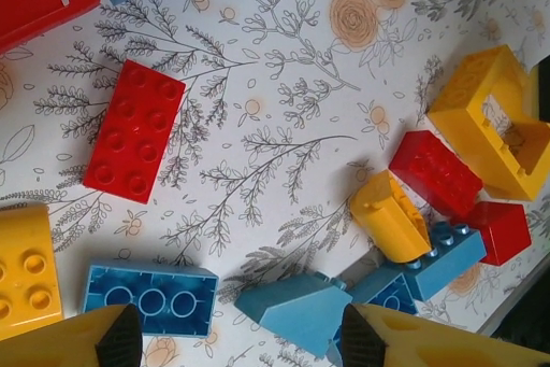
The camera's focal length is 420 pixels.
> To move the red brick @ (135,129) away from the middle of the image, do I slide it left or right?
left
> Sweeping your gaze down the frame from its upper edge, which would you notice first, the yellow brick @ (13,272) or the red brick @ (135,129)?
the red brick
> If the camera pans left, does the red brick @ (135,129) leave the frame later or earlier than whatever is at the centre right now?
later
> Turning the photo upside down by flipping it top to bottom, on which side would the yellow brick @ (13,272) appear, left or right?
left
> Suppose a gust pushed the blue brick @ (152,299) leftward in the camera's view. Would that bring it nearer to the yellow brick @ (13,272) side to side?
yes
